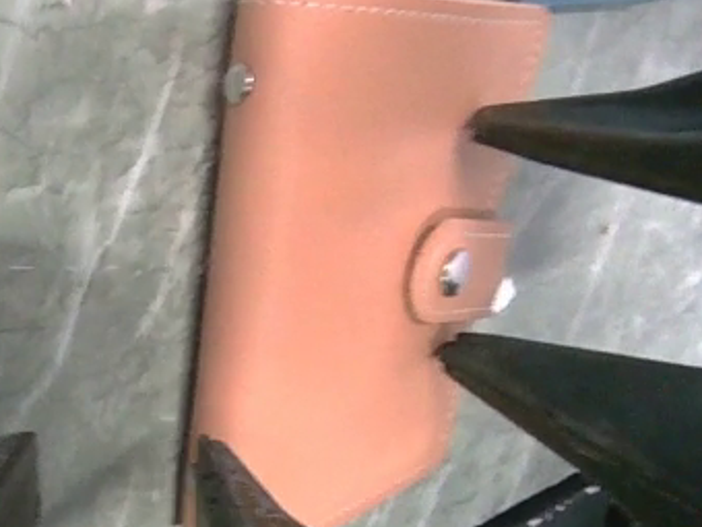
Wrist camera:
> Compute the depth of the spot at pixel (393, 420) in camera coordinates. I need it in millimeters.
That's 198 mm.
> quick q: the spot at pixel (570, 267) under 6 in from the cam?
Nope.
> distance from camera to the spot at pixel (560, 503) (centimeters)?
Estimated at 31.6 cm.
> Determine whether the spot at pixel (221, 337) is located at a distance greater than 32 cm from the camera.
Nope.
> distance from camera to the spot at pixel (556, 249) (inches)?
That's 10.6 in.
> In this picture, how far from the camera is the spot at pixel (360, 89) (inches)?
Looks like 6.3 in.
